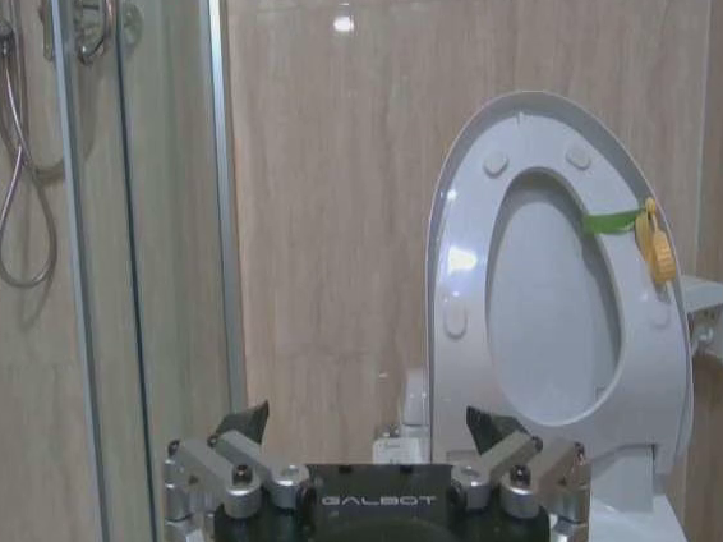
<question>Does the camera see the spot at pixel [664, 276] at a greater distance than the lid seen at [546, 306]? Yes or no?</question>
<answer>No.</answer>
